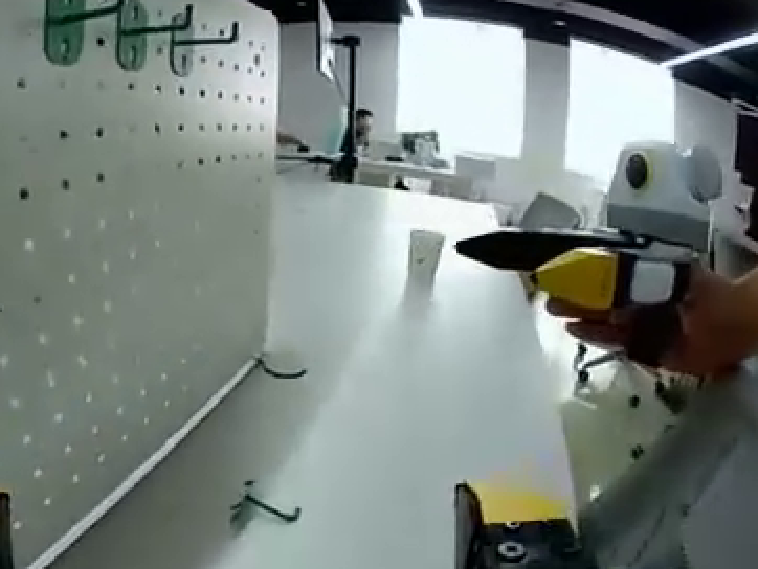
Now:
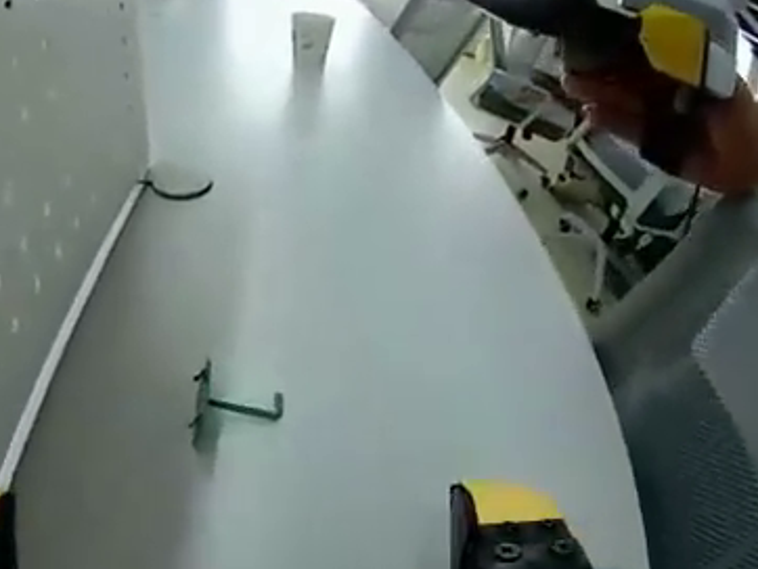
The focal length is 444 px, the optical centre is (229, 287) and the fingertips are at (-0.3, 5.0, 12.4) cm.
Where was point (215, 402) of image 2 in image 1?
[252, 499]
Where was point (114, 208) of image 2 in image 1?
[226, 375]
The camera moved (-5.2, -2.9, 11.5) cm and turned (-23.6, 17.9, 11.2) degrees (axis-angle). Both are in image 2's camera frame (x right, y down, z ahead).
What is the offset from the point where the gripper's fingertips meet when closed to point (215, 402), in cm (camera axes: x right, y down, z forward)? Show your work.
Match in image 1: (252, 499)
Lens distortion: too large to triangulate
Estimated depth ≈ 20.7 cm
Right of the camera = (x - centre x) * depth / focal length = (215 - 229) * 20.7 / 444 = -0.7 cm
Down from the camera = (y - centre y) * depth / focal length = (402 - 287) * 20.7 / 444 = 5.4 cm
Offset = (right, down, depth) - fingertips = (-0.7, 5.4, 20.7) - (-0.3, 5.0, 12.4) = (-0.4, 0.4, 8.3) cm
Between the fingers? no
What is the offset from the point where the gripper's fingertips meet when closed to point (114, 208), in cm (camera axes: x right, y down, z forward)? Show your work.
Match in image 1: (226, 375)
Lens distortion: too large to triangulate
Estimated depth ≈ 29.9 cm
Right of the camera ≈ -8.1 cm
Down from the camera ≈ -5.5 cm
Offset = (right, down, depth) - fingertips = (-8.1, -5.5, 29.9) - (-0.3, 5.0, 12.4) = (-7.8, -10.5, 17.5) cm
Between the fingers? no
